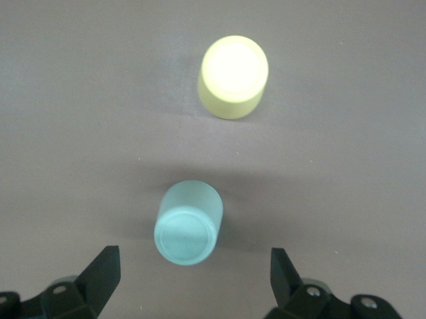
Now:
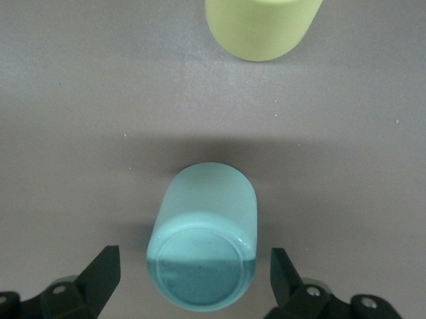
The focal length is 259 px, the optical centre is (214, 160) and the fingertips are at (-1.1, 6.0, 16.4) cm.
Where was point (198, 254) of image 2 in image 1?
[185, 230]
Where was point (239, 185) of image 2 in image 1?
[212, 196]
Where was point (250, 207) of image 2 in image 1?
[218, 210]
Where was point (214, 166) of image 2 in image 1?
[197, 182]
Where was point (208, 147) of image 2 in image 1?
[193, 170]
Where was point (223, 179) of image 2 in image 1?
[202, 191]
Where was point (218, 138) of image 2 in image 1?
[200, 165]
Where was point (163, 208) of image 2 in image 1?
[163, 205]
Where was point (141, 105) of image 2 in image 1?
[151, 140]
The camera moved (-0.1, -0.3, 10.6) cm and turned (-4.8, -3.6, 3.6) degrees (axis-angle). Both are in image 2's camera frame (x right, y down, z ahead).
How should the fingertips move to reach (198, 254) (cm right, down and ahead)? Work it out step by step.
Same point in image 1: (185, 230)
Lens distortion: small
Without the rotation = (185, 230) rotated by (4.8, 3.6, -3.6) degrees = (205, 208)
Parallax in y = 208 − 254 = -46 px
Pixels from centre = 208 − 160 = 48 px
Depth = (focal length × move down − pixels from centre × move ahead) / parallax = (259 × (-0.3) − 48 × 10.6) / (-46) = (-77.7 − 508.8) / (-46) = -586.5 / (-46) = 12.8 cm
Right of the camera = (x − centre x) × depth / focal length = (198 − 214) × 12.8 / 259 = -0.8 cm
Down from the camera = (y − centre y) × depth / focal length = (254 − 160) × 12.8 / 259 = 4.6 cm
Offset = (right, down, depth) − fingertips = (-0.8, 4.6, 12.8) − (-1.1, 6.0, 16.4) = (0.3, -1.4, -3.6) cm
Between the fingers? maybe
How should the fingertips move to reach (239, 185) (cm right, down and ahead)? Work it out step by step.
Same point in image 1: (212, 196)
Lens distortion: small, but the shift is too small to rely on once the turn is undone
Depth by eye ≈ 17.7 cm
Right of the camera = (x − centre x) × depth / focal length = (239 − 214) × 17.7 / 259 = 1.7 cm
Down from the camera = (y − centre y) × depth / focal length = (185 − 160) × 17.7 / 259 = 1.7 cm
Offset = (right, down, depth) − fingertips = (1.7, 1.7, 17.7) − (-1.1, 6.0, 16.4) = (2.8, -4.3, 1.3) cm
Between the fingers? no
